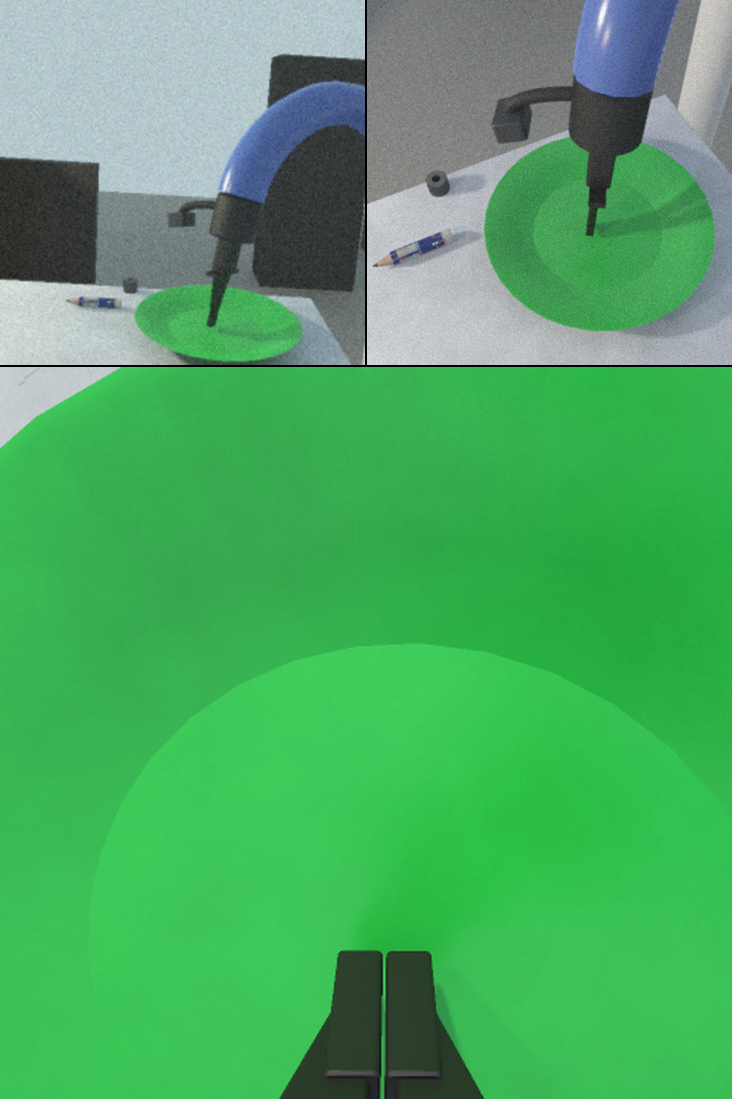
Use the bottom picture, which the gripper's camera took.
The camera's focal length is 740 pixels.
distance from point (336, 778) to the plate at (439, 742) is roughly 0.9 inches
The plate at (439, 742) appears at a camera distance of 5.7 inches.
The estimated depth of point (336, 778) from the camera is 5.9 inches.
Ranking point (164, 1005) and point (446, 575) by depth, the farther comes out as point (164, 1005).
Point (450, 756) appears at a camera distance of 5.7 inches.
